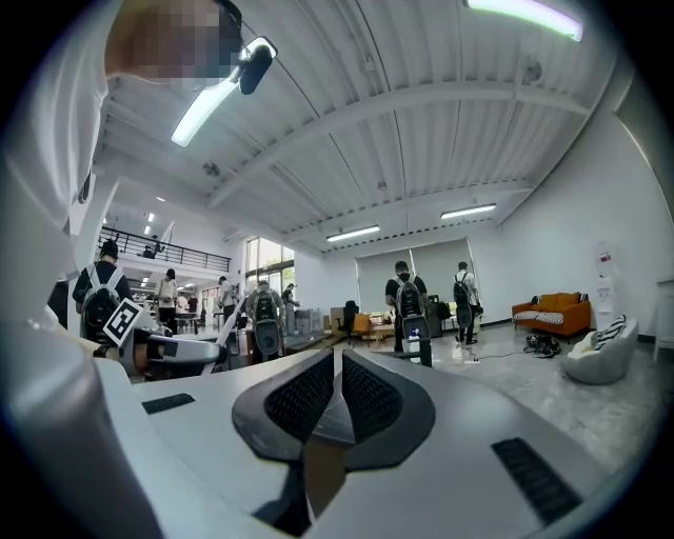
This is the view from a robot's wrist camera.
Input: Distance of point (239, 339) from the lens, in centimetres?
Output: 269.5
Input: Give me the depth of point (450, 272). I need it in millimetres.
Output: 4046
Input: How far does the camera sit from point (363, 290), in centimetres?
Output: 484.9
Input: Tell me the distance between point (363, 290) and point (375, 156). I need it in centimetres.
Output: 371.6
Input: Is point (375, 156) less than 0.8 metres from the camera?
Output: No.
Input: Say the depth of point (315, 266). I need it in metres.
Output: 5.304
